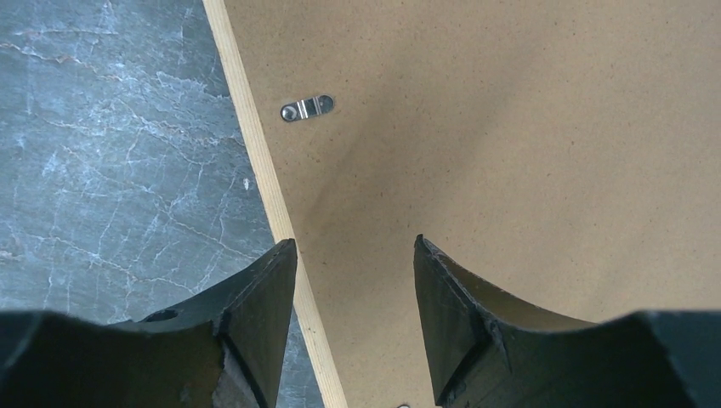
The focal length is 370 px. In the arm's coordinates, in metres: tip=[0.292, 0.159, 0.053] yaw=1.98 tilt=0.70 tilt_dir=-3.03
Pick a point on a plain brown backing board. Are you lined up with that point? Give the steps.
Plain brown backing board: pixel (517, 139)
Where the gripper would land if it went straight down: (342, 229)
Offset right in the image ≈ 0.090 m
Offset up in the image ≈ 0.041 m
Image right, in the arm's axes = (cos(yaw), sin(yaw)) = (cos(1.98), sin(1.98)) = (-0.398, 0.917)
Image up, in the arm's axes = (-sin(yaw), cos(yaw)) = (-0.917, -0.398)
Move = offset right × image right + offset up × image up = 0.090 × (-0.398, 0.917) + 0.041 × (-0.917, -0.398) = (-0.073, 0.066) m
Goal = tip + move = (0.292, 0.159) + (-0.073, 0.066) = (0.219, 0.225) m
Length of the move = √((-0.073)² + 0.066²) = 0.098 m
Lined up (within 0.02 m)? 0.098 ≥ 0.02, so no
